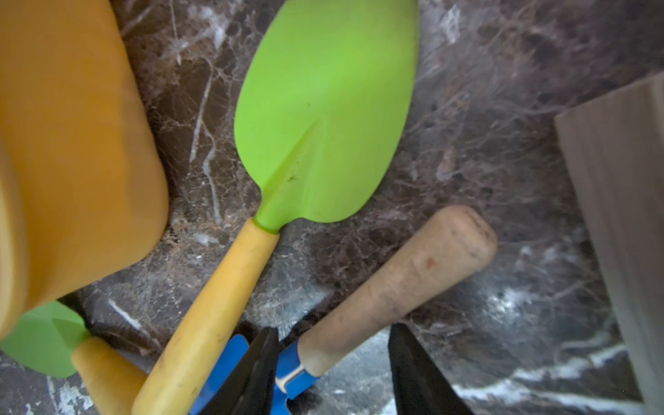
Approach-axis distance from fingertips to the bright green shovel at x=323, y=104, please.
0.043 m

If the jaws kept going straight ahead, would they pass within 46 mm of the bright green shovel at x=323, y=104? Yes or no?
No

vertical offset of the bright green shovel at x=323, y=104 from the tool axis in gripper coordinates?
0.081 m up

